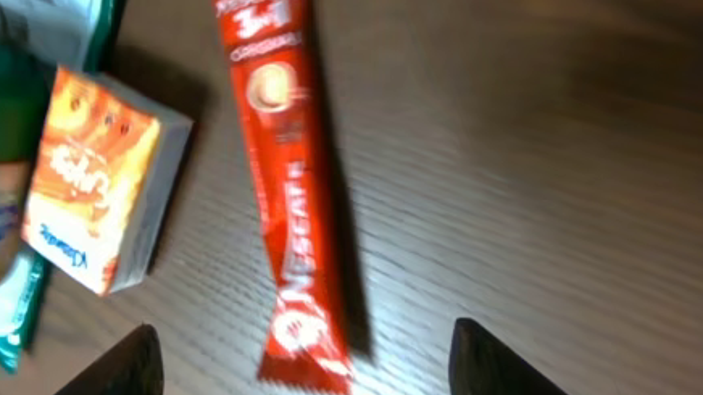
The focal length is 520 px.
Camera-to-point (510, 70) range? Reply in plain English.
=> In this image, the depth of point (510, 70) is roughly 0.161 m.
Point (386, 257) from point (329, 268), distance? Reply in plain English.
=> Going straight from point (386, 257) to point (329, 268) covers 0.020 m.
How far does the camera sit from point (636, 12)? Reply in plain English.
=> From the lens, point (636, 12) is about 0.149 m away.
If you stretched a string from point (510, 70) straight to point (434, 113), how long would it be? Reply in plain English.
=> Going straight from point (510, 70) to point (434, 113) covers 0.026 m.
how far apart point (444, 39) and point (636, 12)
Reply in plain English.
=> Taking depth into account, point (444, 39) and point (636, 12) are 0.052 m apart.
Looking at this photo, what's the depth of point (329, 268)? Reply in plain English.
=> The distance between the lens and point (329, 268) is 0.179 m.
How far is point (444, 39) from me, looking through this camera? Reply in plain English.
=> Point (444, 39) sits 0.166 m from the camera.
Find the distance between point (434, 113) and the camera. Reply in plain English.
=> From where the picture was taken, point (434, 113) is about 0.170 m away.
